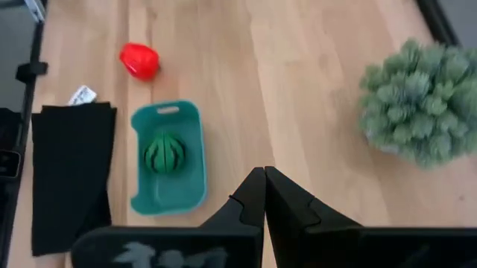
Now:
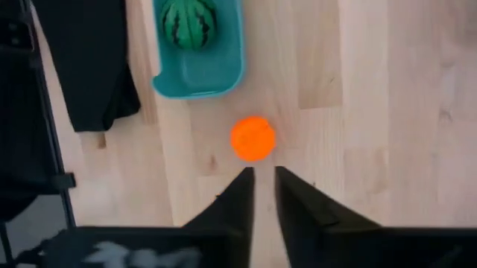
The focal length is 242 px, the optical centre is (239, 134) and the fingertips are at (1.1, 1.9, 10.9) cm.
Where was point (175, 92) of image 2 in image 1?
[148, 210]
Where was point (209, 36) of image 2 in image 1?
[179, 162]
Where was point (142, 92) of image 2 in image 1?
[115, 214]
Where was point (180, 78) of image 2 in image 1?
[153, 198]
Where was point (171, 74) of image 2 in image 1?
[145, 195]
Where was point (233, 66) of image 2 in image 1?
[198, 186]
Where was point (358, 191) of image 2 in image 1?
out of view
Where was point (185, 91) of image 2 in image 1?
[157, 209]
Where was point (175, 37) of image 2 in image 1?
[153, 163]
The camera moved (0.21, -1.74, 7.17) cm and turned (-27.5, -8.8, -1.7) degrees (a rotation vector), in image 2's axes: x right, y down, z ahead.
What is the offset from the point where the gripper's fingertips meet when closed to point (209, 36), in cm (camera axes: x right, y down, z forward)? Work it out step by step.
Match in image 1: (179, 162)
Lens distortion: small
Corrected for the turn = (179, 162) rotated by (27.5, 8.8, 1.7) degrees = (216, 41)
Parallax in x = 216 − 209 = 7 px, too small to triangulate
Depth ≈ 25.5 cm
Right of the camera = (x − centre x) × depth ÷ focal length = (209 − 239) × 25.5 ÷ 242 = -3.2 cm
Down from the camera = (y − centre y) × depth ÷ focal length = (36 − 134) × 25.5 ÷ 242 = -10.3 cm
From the fingertips = (right, down, depth) − fingertips = (-3.2, -10.3, 25.5) − (1.1, 1.9, 10.9) = (-4.3, -12.2, 14.6) cm
If I closed now, would that point be between the fingertips? no
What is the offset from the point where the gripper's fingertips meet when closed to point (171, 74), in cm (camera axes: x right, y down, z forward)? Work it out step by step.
Match in image 1: (145, 195)
Lens distortion: small
Corrected for the turn = (145, 195) rotated by (27.5, 8.8, 1.7) degrees = (186, 74)
Parallax in x = 186 − 171 = 15 px
Pixels from centre = 186 − 239 = -53 px
Depth = (focal length × move right − pixels from centre × move ahead) ÷ parallax = (242 × 0.21 − (-53) × 7.17) ÷ 15 = (50.82 − (-380.01)) ÷ 15 = 430.83 ÷ 15 = 28.7 cm
Right of the camera = (x − centre x) × depth ÷ focal length = (171 − 239) × 28.7 ÷ 242 = -8.1 cm
Down from the camera = (y − centre y) × depth ÷ focal length = (74 − 134) × 28.7 ÷ 242 = -7.1 cm
From the fingertips = (right, down, depth) − fingertips = (-8.1, -7.1, 28.7) − (1.1, 1.9, 10.9) = (-9.2, -9.0, 17.8) cm
If I closed now, would that point be between the fingertips? no
